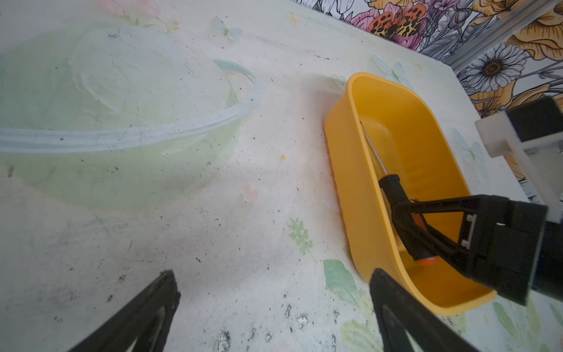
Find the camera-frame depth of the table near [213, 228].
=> approx. 17.6 cm
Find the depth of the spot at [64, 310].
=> approx. 12.5 cm
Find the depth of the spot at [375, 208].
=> approx. 18.3 cm
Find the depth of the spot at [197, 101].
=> approx. 21.7 cm
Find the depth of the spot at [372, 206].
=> approx. 18.6 cm
